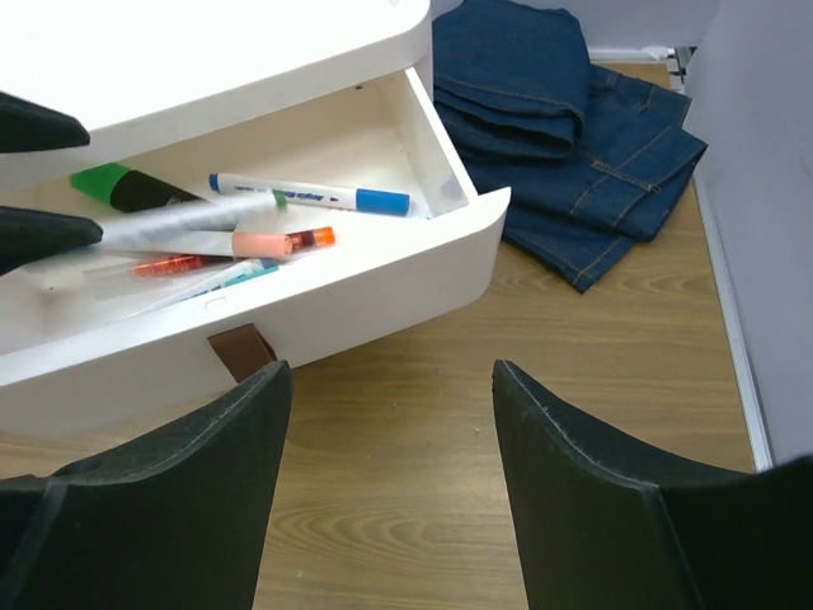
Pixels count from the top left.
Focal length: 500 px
What advance is still needed to bring the fingertips level with the blue-capped marker at pixel x=362, y=200?
0.153 m

Please estimate how far the drawer at pixel x=85, y=365 lies ahead of the gripper tips along its pointing axis.
0.030 m

In this wrist-cam shot, is the drawer at pixel x=85, y=365 on the left or the right side of the fingers?
left

Check: the blue-capped marker at pixel x=362, y=200 lies to the left of the end effector?
yes

